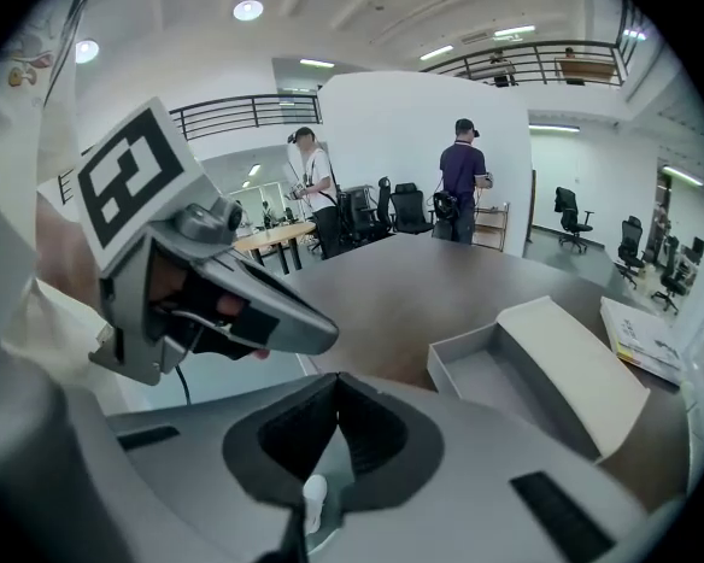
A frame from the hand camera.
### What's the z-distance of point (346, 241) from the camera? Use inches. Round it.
I'd estimate 131 in.

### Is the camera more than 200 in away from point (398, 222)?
No.

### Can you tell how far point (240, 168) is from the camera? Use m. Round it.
Roughly 3.20 m from the viewpoint.

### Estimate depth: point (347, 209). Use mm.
Somewhere near 2966 mm.

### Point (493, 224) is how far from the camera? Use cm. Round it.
The depth is 199 cm.

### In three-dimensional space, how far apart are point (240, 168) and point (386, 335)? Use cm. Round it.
Around 461 cm, point to point.

